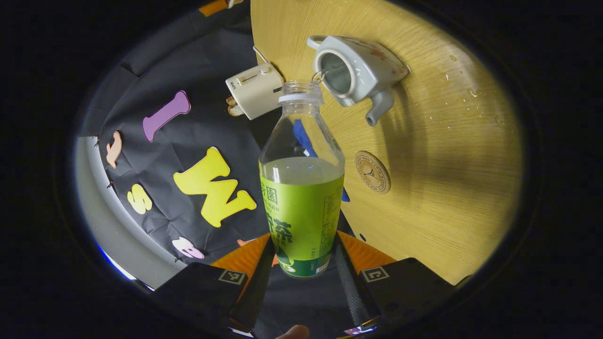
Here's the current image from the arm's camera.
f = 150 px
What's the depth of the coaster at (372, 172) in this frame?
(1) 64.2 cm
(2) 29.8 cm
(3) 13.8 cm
2
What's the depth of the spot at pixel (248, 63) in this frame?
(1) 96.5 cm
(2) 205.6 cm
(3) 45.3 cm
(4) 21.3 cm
3
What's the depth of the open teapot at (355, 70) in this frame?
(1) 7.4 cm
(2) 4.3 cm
1
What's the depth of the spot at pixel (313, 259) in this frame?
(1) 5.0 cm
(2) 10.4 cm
2
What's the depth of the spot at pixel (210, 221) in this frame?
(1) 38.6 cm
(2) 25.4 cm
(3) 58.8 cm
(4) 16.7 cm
3
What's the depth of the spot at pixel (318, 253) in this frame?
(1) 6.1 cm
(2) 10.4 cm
2
